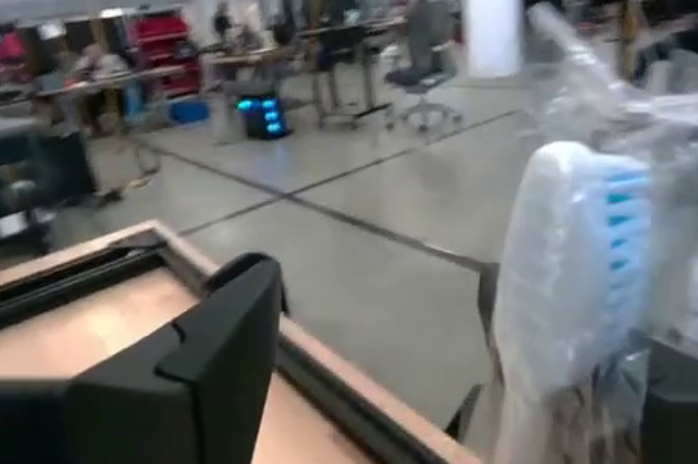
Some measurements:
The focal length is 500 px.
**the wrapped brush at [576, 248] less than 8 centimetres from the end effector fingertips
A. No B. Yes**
B

